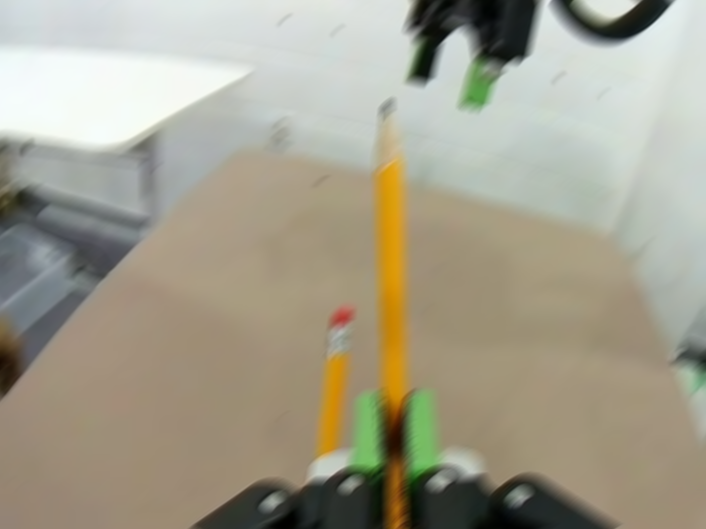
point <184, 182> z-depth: 6.0 feet
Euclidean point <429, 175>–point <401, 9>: 1.8 feet
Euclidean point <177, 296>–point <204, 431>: 0.5 feet
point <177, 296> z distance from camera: 1.5 feet
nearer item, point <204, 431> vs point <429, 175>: Point <204, 431>
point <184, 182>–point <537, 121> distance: 4.2 feet
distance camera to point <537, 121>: 4.9 feet
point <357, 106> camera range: 5.2 feet
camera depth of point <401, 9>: 4.6 feet
